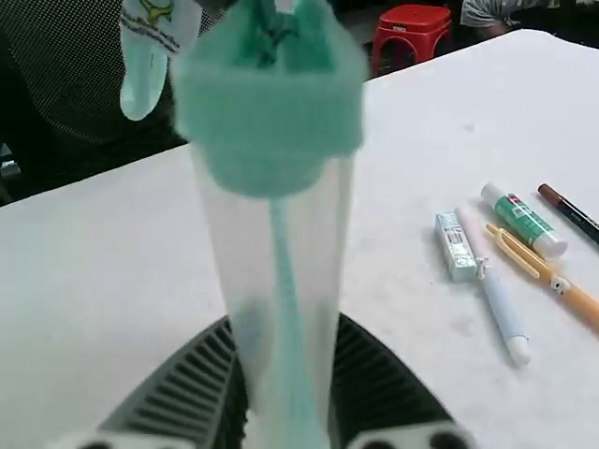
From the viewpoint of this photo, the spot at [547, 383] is 23.7 centimeters away.
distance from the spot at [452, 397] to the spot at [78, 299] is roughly 26.7 centimeters
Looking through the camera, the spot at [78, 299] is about 31.7 centimeters away.
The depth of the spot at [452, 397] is 23.7 centimeters.
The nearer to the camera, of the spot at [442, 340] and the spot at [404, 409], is the spot at [404, 409].
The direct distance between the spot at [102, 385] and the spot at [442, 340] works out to 21.3 centimeters.
